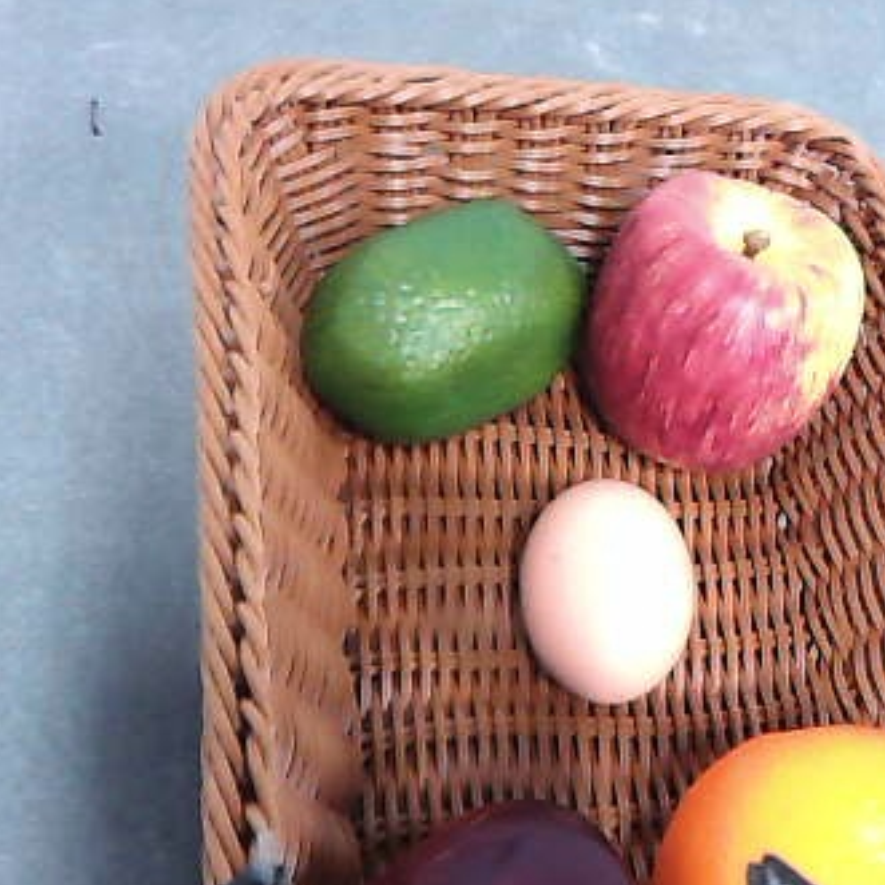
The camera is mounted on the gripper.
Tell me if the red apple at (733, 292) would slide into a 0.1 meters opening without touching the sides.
yep
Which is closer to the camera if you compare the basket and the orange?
the orange
